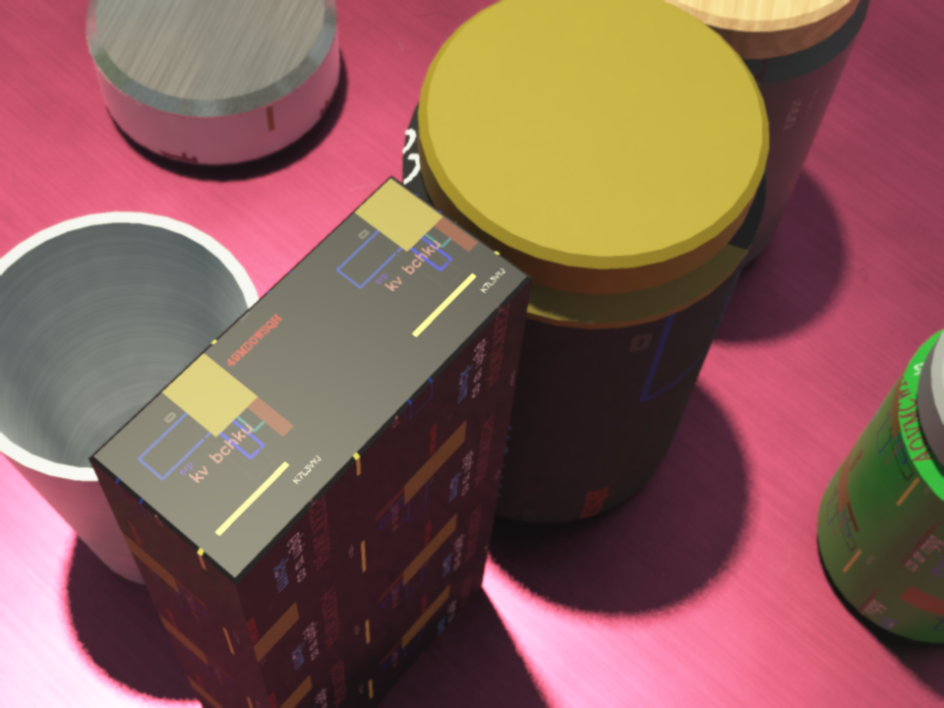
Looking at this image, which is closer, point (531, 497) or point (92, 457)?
point (92, 457)

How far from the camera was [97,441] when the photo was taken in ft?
1.430

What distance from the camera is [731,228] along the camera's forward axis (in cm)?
33.0

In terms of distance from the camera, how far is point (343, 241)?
282 mm

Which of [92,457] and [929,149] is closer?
[92,457]

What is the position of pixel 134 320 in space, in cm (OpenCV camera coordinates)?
(-9.4, -0.9, 40.3)

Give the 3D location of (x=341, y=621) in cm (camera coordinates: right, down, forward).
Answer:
(-2.9, 6.0, 32.5)

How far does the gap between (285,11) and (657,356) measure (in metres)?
0.211

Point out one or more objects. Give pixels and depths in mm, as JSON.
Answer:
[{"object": "box", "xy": [328, 463], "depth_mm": 259}]

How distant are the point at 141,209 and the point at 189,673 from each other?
0.600ft

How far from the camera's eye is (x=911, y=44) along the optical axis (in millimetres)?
547

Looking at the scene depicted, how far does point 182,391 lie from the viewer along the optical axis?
26.5 centimetres

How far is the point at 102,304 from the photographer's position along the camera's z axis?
39.4cm

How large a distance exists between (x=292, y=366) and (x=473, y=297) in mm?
37

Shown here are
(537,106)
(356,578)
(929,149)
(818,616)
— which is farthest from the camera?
(929,149)

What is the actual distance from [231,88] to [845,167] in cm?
21.7

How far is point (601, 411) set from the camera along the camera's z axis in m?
0.376

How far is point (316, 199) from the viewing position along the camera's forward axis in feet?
1.646
